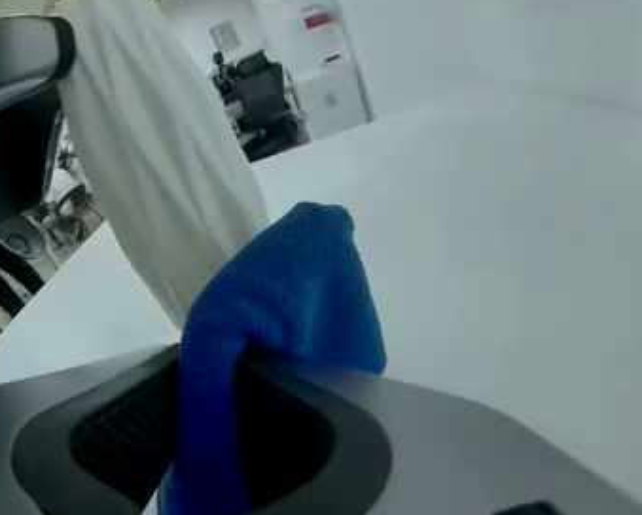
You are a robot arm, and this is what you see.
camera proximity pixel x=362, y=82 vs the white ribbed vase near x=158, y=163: The white ribbed vase near x=158, y=163.
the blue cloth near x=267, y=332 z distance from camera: 3.7 inches.
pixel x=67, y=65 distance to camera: 2.2 inches.
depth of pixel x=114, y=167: 3.1 inches.
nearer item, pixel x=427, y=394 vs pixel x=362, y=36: Pixel x=427, y=394.
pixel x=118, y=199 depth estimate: 3.3 inches.
